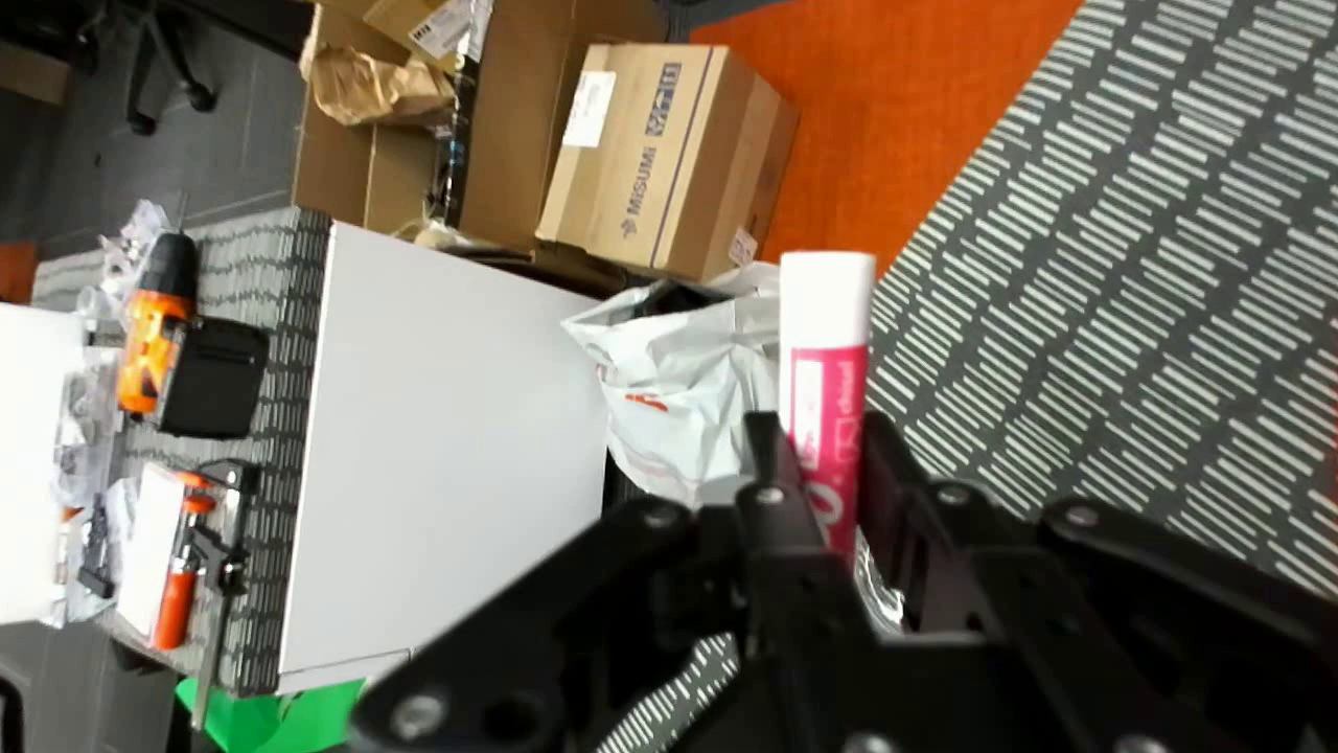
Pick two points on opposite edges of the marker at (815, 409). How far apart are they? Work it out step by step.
True size ≈ 1.6 cm
Endpoints: (778, 409), (862, 410)
Size in pixels = √((862 - 778)² + (410 - 409)²) = 84 px
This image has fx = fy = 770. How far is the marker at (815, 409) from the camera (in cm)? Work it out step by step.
Depth = focal length × true size / size in pixels = 770 × 1.6 / 84 = 14.7 cm
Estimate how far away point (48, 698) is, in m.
2.205
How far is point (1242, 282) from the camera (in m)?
0.305
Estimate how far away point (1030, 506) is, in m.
0.340
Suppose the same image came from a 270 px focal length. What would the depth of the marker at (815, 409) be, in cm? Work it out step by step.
Depth = focal length × true size / size in pixels = 270 × 1.6 / 84 = 5.1 cm
